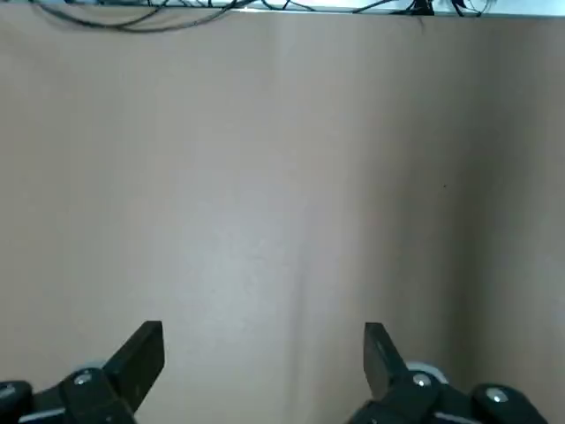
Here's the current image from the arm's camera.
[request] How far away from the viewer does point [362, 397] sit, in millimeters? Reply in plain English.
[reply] Point [362, 397] lies at roughly 652 mm from the camera.
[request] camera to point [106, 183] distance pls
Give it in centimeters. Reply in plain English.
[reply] Along the camera's viewing axis, point [106, 183] is 66.1 cm out.
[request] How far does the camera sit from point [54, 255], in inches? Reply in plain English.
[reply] The distance from the camera to point [54, 255] is 26.6 in.
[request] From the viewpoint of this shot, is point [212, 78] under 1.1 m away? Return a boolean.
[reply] True
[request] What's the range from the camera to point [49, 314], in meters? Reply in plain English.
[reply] Seen from the camera, point [49, 314] lies at a depth of 0.683 m.
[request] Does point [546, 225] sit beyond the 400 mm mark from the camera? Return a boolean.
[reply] True
